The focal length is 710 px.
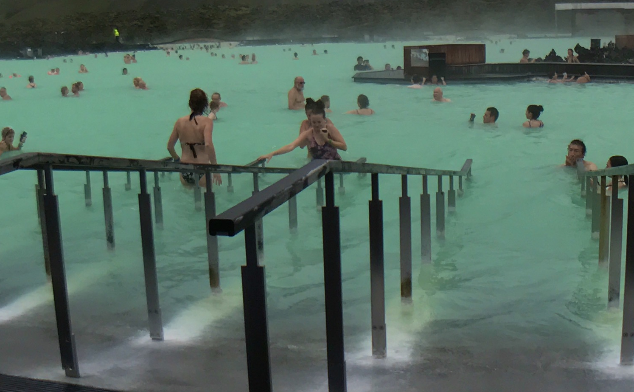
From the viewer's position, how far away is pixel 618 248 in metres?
3.23

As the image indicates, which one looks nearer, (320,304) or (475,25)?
(320,304)

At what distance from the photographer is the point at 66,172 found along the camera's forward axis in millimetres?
8869

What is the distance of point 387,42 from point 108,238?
15.1m

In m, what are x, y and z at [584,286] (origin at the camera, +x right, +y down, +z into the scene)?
(1.61, 0.54, 4.36)

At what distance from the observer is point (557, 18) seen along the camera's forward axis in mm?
16376

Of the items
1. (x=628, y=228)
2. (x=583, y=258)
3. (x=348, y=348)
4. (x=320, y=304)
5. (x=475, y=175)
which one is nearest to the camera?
(x=628, y=228)

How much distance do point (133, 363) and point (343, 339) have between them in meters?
0.80

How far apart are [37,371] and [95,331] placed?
2.45ft

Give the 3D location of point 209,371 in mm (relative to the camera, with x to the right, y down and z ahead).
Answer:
(-347, 566, 2336)

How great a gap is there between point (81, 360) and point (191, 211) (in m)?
4.16

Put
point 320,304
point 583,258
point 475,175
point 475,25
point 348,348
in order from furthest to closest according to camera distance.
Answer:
point 475,25
point 475,175
point 583,258
point 320,304
point 348,348

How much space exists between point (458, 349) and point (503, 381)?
1.90ft

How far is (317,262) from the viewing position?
5.07 m

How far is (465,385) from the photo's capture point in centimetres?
224

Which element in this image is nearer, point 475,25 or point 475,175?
point 475,175

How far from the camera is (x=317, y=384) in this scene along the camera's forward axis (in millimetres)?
2204

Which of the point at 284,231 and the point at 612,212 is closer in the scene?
the point at 612,212

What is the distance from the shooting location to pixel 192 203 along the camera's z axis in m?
6.81

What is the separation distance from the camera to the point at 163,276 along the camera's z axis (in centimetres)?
488

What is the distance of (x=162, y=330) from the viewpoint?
2838mm

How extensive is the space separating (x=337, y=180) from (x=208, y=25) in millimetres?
13900

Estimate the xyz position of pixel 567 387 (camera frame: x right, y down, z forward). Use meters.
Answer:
(0.76, 0.58, 2.23)
